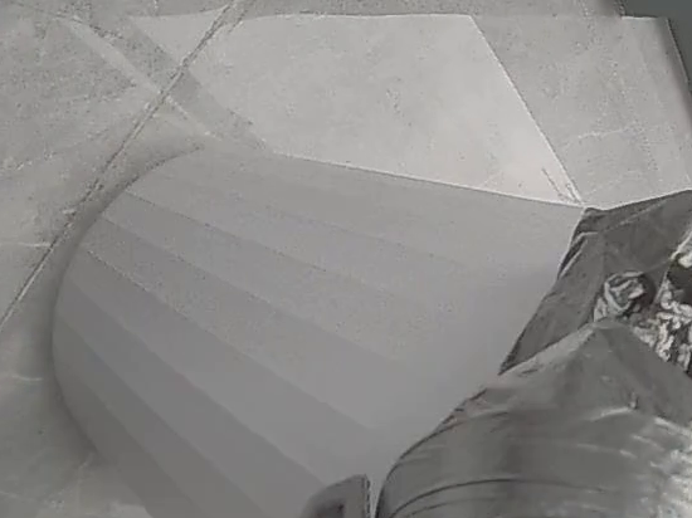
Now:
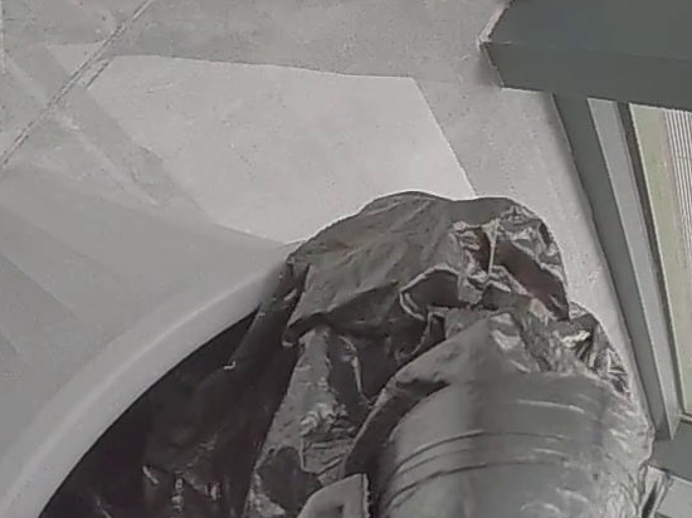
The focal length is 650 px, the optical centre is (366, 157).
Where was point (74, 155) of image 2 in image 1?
[229, 92]
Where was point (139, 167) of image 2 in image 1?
[290, 103]
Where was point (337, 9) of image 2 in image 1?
out of view
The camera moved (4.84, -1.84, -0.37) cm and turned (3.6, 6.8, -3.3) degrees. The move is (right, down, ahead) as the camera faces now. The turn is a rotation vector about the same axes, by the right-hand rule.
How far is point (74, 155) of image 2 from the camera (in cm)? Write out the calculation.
Match in image 1: (229, 92)
Lens distortion: too large to triangulate
Depth ≈ 34.8 cm
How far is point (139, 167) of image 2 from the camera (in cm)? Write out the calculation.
Match in image 1: (290, 103)
Lens distortion: too large to triangulate
Depth ≈ 38.2 cm
